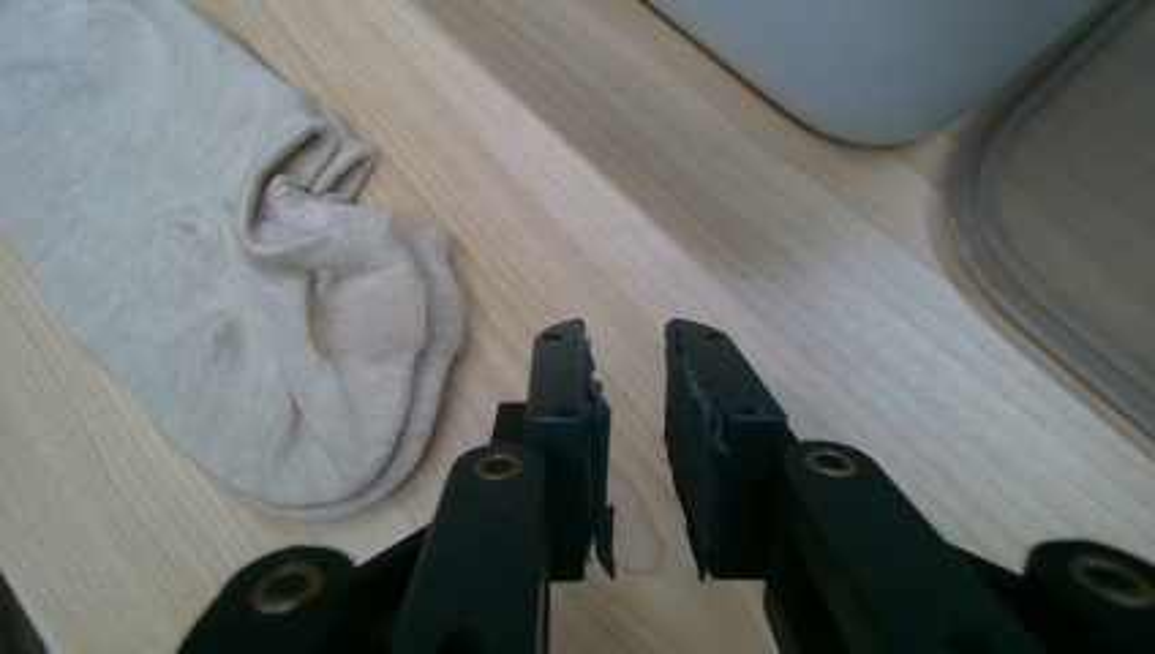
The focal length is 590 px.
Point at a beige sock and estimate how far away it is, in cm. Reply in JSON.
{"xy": [230, 282], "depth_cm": 15.6}
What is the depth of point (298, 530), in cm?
14.1
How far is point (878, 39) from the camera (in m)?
0.116
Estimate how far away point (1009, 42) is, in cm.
10.8
